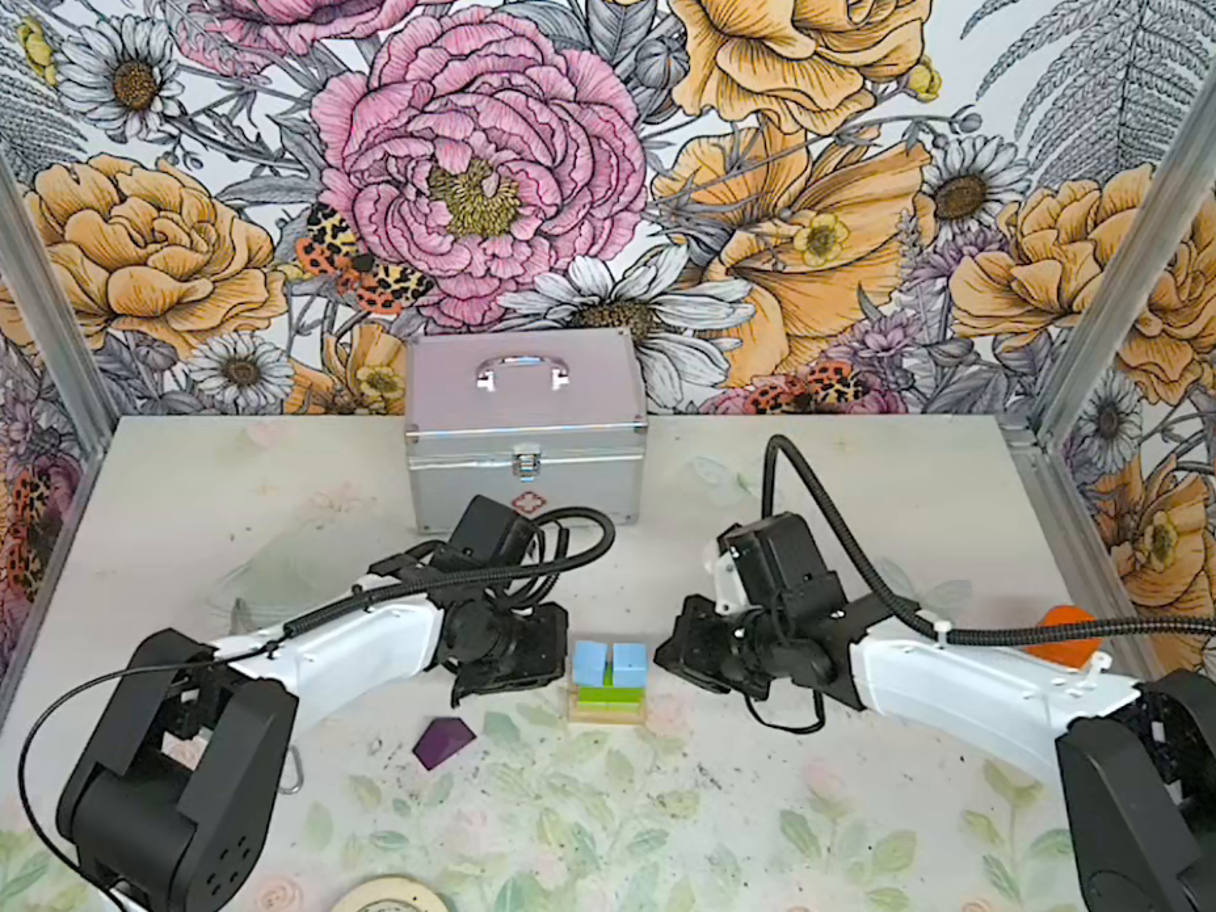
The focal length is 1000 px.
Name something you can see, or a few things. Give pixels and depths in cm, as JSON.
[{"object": "purple wood block", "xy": [446, 735], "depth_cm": 95.1}]
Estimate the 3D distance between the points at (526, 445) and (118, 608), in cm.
46.2
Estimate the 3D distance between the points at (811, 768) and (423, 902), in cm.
38.4
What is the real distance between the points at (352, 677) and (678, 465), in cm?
68.4
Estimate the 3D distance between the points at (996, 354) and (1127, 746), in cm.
82.9
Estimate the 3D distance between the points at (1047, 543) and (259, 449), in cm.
91.7
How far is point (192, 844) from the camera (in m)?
0.494
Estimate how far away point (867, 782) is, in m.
0.942
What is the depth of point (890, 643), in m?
0.647
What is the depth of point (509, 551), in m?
0.790
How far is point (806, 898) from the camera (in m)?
0.866
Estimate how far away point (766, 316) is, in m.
1.157
